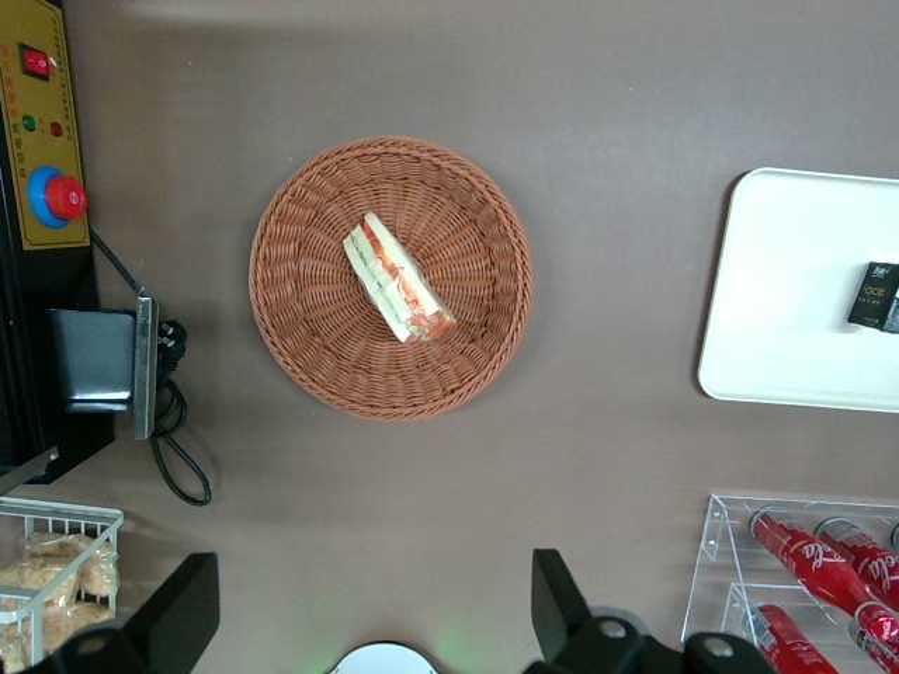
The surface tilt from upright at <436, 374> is 51 degrees.
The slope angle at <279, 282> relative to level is 52 degrees.
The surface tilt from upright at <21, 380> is 2 degrees.
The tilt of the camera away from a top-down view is 11 degrees.
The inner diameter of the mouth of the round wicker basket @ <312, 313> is 27.1 centimeters.
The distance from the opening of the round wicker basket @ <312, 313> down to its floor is 4.6 centimeters.
